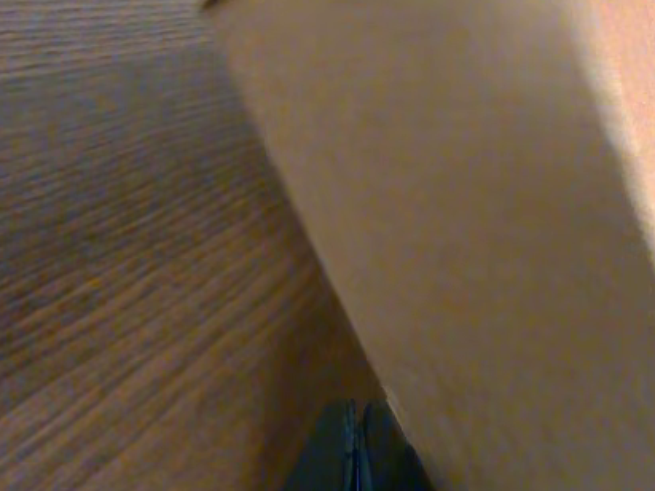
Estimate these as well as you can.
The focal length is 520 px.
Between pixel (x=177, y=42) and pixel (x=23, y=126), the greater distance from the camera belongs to pixel (x=177, y=42).
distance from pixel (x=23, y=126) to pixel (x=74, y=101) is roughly 1.7 cm
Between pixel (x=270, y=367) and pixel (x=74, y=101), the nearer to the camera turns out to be pixel (x=74, y=101).
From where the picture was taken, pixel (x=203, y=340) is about 16.6 cm away.
